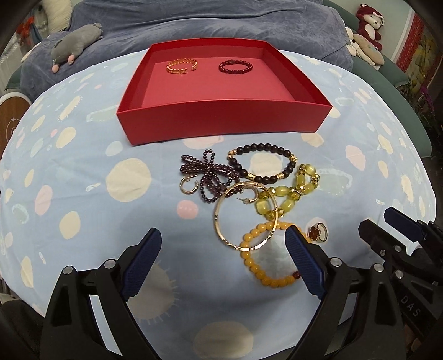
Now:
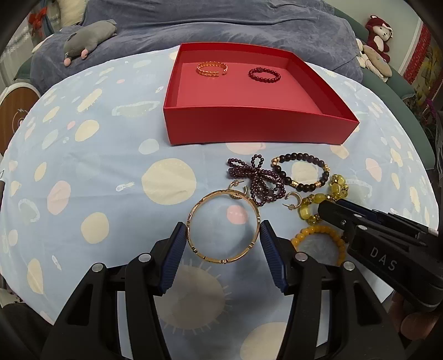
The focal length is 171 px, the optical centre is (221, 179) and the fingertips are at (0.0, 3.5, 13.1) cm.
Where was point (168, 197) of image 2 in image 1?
[126, 194]
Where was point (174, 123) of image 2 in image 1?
[130, 125]
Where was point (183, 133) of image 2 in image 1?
[141, 133]
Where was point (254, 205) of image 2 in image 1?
[205, 201]
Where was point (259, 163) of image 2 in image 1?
[210, 158]
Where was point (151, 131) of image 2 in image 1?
[117, 133]
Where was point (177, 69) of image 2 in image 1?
[142, 71]
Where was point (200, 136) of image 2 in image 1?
[159, 135]
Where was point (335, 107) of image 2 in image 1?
[308, 92]
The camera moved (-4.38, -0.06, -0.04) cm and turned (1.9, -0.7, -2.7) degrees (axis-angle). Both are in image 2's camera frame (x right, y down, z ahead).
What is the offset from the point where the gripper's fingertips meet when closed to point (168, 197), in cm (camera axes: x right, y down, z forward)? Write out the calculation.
Match in image 1: (126, 194)
Lens distortion: too large to triangulate
Estimated depth ≈ 15.0 cm
Right of the camera ≈ -4.8 cm
Down from the camera ≈ 1.6 cm
Offset = (right, down, depth) - fingertips = (-4.8, 1.6, 15.0) - (0.0, 3.5, 13.1) = (-4.8, -1.9, 1.9) cm
Between the fingers? no
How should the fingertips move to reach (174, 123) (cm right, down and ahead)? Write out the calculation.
Match in image 1: (130, 125)
Lens distortion: too large to triangulate
Estimated depth ≈ 15.0 cm
Right of the camera ≈ -4.5 cm
Down from the camera ≈ -5.3 cm
Offset = (right, down, depth) - fingertips = (-4.5, -5.3, 15.0) - (0.0, 3.5, 13.1) = (-4.5, -8.8, 1.9) cm
Between the fingers? no
